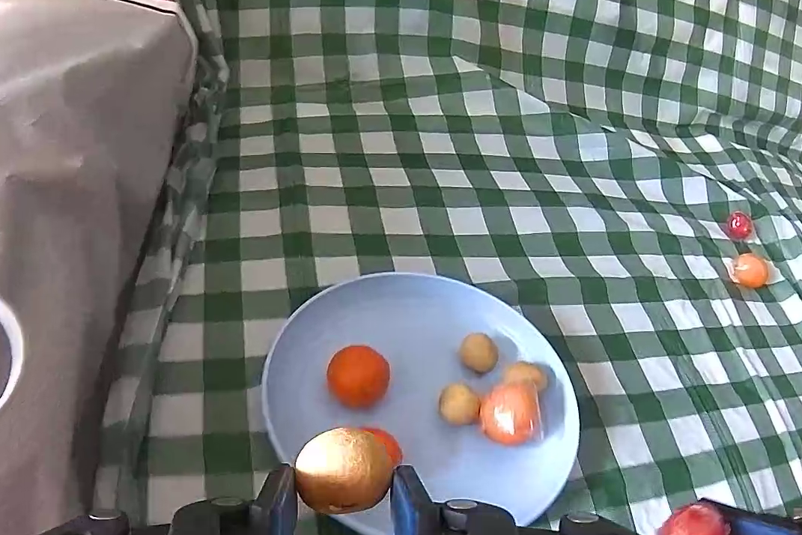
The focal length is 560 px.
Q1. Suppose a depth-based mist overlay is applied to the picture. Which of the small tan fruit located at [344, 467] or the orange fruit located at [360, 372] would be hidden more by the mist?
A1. the orange fruit

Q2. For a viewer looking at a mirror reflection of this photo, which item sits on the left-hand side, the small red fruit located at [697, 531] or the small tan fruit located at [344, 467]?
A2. the small red fruit

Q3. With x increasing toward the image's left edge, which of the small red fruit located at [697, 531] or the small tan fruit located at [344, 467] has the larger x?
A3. the small tan fruit

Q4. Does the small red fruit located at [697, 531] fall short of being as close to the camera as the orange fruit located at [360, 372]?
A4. no

